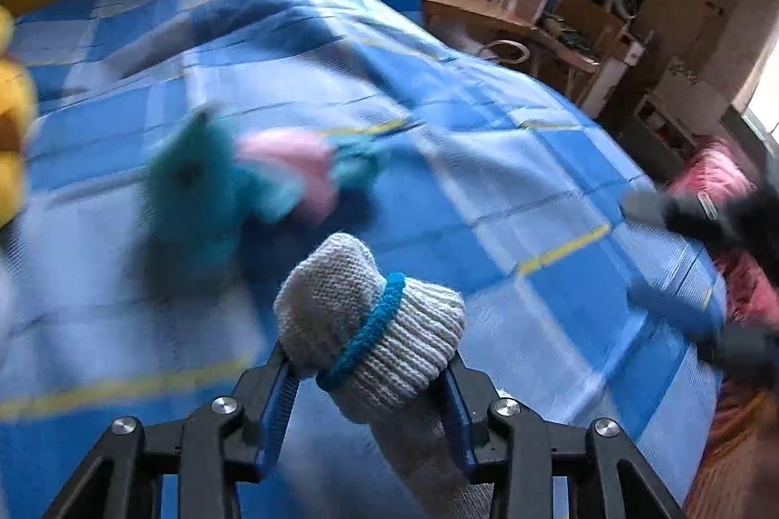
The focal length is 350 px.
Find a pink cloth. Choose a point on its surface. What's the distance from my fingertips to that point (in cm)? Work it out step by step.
Where the fingertips would meet: pixel (363, 338), depth ≈ 13.1 cm
Pink cloth: pixel (296, 149), depth ≈ 18.0 cm
Forward = object depth - fingertip depth = 18.0 - 13.1 = 4.9 cm
Right of the fingertips ≈ -3.6 cm
Down from the fingertips ≈ -8.7 cm
Straight-line distance = sqrt(forward^2 + right^2 + down^2) = sqrt(4.9^2 + (-3.6)^2 + (-8.7)^2) = 10.6 cm
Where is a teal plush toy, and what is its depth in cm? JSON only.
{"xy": [208, 183], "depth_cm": 15.0}
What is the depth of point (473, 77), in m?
0.421
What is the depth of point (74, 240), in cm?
15.7
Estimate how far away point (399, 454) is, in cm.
10.5
